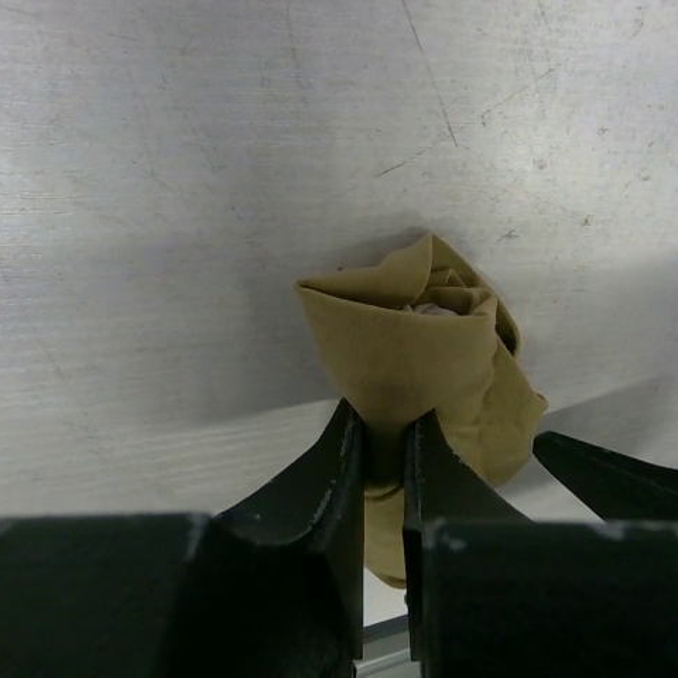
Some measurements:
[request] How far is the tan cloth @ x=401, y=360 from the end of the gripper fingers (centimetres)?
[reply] 3.1
